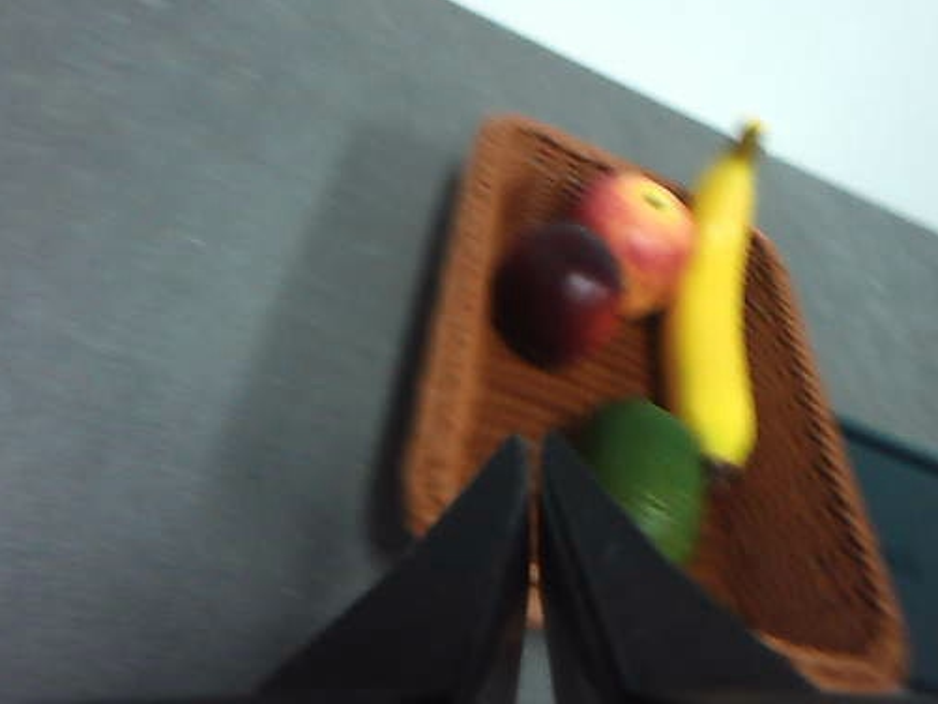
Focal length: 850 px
Prompt: Are your fingers closer to the olive-green avocado or the dark maroon fruit?
Response: olive-green avocado

Prompt: Can you tell me the distance from the gripper's fingers to the banana? Use millimetres. Roughly is fine. Number only.
Response: 323

Prompt: Per the end effector's camera, does it need to go up or down to point at the brown wicker basket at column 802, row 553?
Response: down

Prompt: Project the fingertip-to-brown wicker basket vector onto the approach axis: how long is it? Use millimetres. Roughly is fine. Number only.
Response: 182

